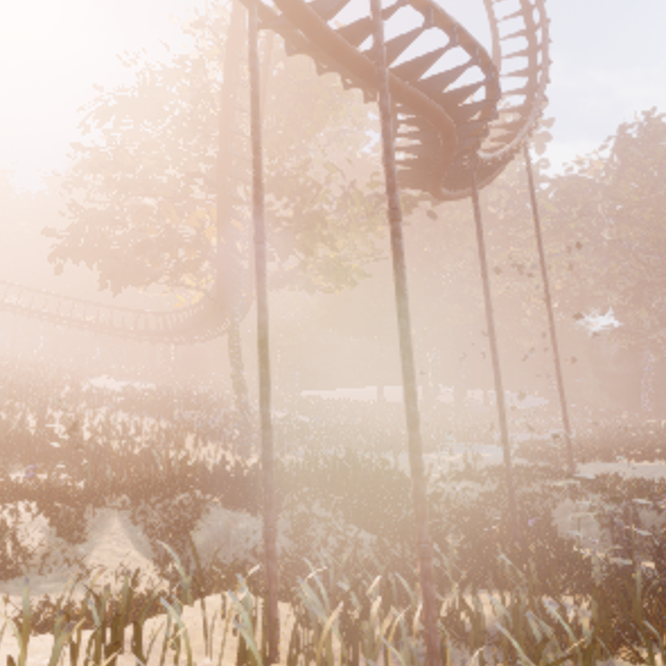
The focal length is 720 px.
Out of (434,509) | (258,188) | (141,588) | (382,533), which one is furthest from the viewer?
(434,509)

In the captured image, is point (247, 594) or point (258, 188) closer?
point (247, 594)

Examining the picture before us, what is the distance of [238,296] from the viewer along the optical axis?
1297 inches

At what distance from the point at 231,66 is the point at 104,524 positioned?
49.7ft

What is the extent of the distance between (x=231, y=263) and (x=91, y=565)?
16.6 meters

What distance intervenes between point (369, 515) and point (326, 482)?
164 centimetres

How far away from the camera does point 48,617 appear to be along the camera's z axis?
11.9m

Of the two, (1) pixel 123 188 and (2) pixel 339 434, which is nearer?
(1) pixel 123 188

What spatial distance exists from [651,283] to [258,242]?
72.7m

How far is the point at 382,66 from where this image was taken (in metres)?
9.78

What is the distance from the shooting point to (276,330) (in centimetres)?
7939

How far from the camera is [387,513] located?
64.4ft

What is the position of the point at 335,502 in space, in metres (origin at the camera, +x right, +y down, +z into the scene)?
(-0.16, 4.15, 20.10)

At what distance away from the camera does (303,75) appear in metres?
29.3

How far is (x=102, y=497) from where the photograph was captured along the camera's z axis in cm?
1770

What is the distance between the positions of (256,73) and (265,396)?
4910 millimetres

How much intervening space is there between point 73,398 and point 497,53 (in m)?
26.8

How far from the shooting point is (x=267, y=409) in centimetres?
1033

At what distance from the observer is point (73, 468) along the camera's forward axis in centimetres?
2285

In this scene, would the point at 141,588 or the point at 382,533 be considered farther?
the point at 382,533

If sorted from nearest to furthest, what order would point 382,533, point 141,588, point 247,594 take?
point 247,594 → point 141,588 → point 382,533

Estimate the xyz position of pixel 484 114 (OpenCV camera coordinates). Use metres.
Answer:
(3.31, -5.02, 16.49)

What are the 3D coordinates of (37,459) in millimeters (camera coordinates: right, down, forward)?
(-9661, 4013, 23199)
